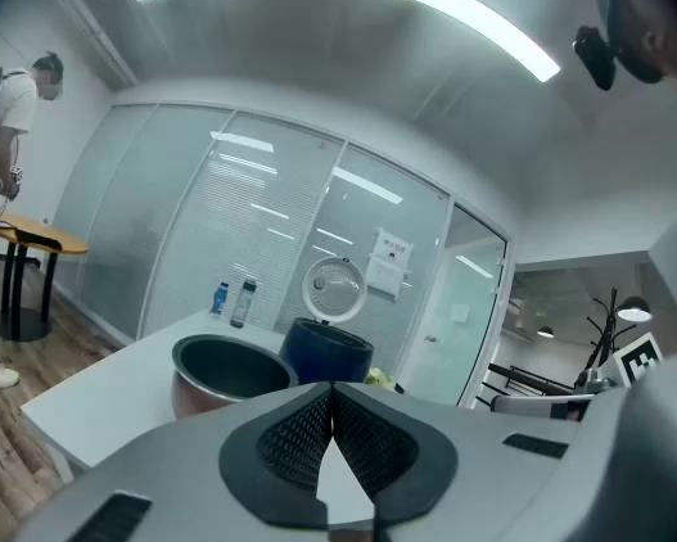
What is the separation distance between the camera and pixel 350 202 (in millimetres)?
1533

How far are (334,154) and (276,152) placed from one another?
487 mm

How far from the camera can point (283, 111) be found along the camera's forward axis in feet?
4.935

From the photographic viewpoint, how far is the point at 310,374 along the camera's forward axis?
17.60 inches

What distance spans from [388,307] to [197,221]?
5.503 feet

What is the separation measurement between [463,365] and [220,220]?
2.718m

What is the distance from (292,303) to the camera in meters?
1.386

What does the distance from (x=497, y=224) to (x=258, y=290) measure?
2.465 meters

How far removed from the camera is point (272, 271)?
54.17 inches

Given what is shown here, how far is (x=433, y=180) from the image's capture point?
166.4 centimetres

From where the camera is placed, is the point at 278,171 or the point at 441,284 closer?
the point at 278,171

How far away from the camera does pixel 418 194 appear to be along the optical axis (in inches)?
65.07

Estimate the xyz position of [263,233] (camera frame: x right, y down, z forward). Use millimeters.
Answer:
(-554, -290, 1389)

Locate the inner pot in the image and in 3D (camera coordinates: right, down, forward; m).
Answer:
[228,370], at (-0.246, 0.219, 0.362)

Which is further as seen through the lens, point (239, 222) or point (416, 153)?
point (416, 153)

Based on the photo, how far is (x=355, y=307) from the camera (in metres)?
0.776

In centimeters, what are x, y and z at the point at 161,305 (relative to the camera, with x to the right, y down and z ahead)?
(-141.1, 24.8, 119.6)
